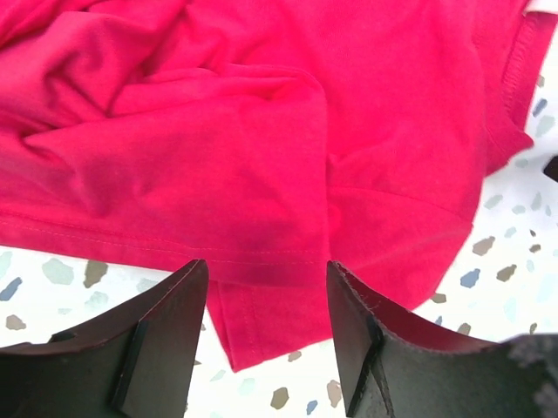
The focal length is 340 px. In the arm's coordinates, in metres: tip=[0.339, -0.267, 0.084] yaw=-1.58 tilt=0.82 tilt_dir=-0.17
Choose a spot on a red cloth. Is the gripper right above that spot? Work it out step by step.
Red cloth: pixel (262, 138)
Spot straight below the gripper: (253, 248)
Error right in the image ≈ 0.002 m
Error up in the image ≈ 0.063 m
Image right, in the arm's axes = (cos(yaw), sin(yaw)) = (cos(-1.58), sin(-1.58)) = (-0.009, -1.000)
Image up, in the arm's axes = (-sin(yaw), cos(yaw)) = (1.000, -0.009)
Move = error right · image right + error up · image up = 0.002 · (-0.009, -1.000) + 0.063 · (1.000, -0.009) = (0.063, -0.003) m
Goal = tip + move = (0.339, -0.267) + (0.063, -0.003) = (0.402, -0.270) m
Distance to move = √(0.063² + (-0.003)²) = 0.063 m
Lined up (within 0.02 m)? 0.063 ≥ 0.02, so no
